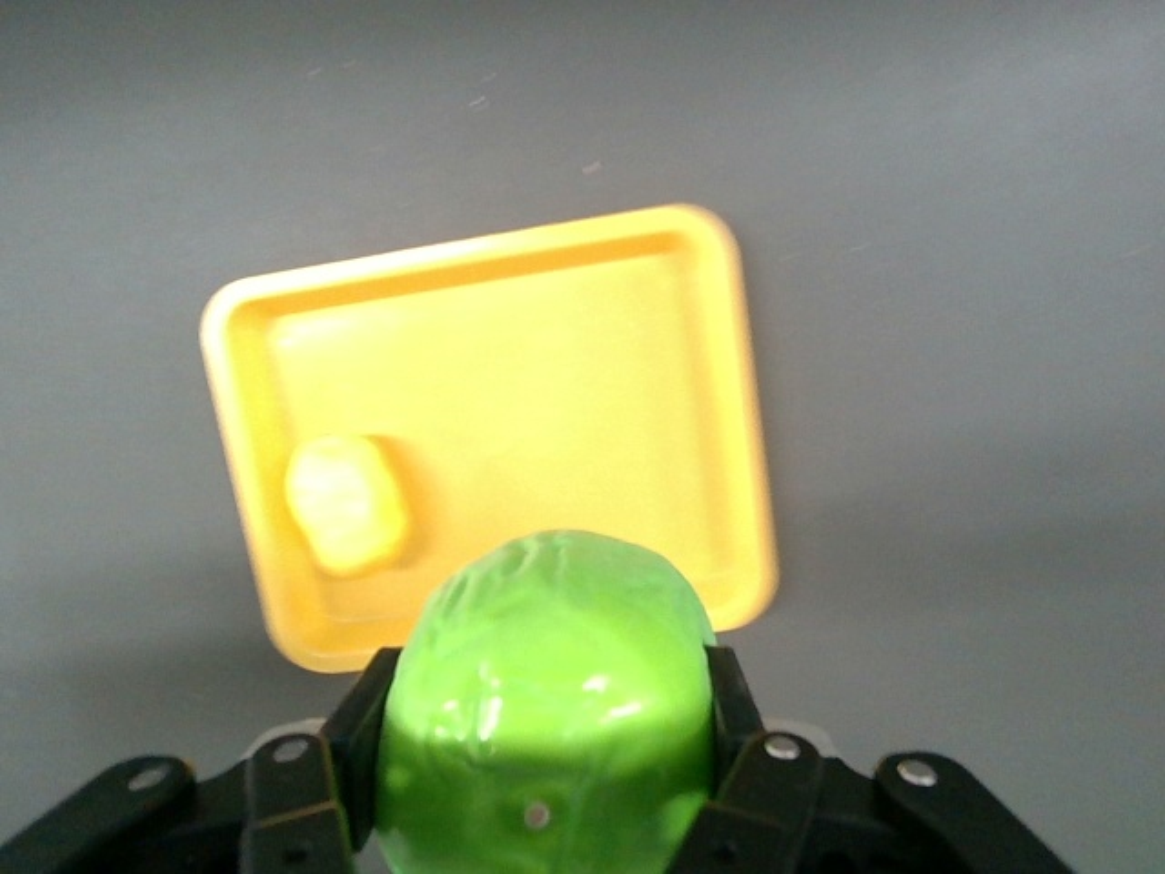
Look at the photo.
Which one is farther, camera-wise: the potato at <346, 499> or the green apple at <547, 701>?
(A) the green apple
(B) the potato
(B)
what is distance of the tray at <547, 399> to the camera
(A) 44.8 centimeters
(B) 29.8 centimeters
(A)
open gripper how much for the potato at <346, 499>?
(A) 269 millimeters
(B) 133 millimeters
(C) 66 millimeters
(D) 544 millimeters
(C)
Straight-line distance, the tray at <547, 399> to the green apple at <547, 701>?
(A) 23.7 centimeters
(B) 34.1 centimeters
(B)
